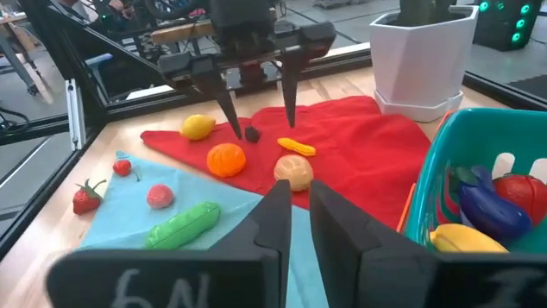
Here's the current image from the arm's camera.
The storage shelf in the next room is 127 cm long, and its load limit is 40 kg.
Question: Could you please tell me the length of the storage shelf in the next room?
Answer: The storage shelf in the next room is 127 cm long.

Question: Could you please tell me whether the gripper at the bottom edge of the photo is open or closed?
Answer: The gripper appears to be open, with a gap between its two dark fingers.

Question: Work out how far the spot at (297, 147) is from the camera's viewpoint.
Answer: About 41 cm.

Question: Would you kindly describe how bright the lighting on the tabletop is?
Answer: The tabletop is brightly and fairly evenly lit.

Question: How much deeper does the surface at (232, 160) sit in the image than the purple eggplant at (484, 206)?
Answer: About 14 cm.

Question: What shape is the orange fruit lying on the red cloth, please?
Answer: It is round.

